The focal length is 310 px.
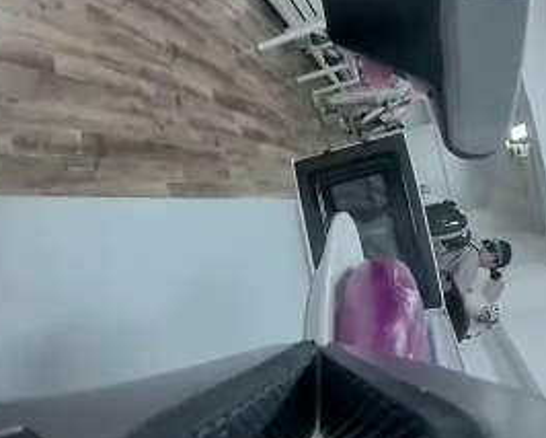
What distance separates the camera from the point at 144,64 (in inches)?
53.28

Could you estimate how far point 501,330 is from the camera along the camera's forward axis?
6.022ft

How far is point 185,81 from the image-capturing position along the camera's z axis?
163.8cm

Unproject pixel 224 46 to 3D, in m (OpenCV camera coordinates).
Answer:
(-0.383, -1.246, 2.092)

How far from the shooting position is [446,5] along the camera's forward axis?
0.301 ft

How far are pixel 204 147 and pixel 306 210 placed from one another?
122.9 centimetres

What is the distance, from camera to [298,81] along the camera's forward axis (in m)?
3.612

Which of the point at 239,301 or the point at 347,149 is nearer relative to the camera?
the point at 239,301

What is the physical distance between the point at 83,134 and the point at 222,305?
3.267ft

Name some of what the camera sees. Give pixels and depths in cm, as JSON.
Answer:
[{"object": "eggplant", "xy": [384, 303], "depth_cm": 14.0}]

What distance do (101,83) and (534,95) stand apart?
2.931 m

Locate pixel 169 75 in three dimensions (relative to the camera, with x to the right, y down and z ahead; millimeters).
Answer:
(-555, -731, 1511)

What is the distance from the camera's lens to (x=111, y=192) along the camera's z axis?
1.128 meters

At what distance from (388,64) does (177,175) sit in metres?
1.440

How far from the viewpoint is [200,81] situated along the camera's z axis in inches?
69.62

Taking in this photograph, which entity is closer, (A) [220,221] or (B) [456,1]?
(B) [456,1]

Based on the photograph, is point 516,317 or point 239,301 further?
point 516,317

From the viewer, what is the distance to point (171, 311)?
29.5cm
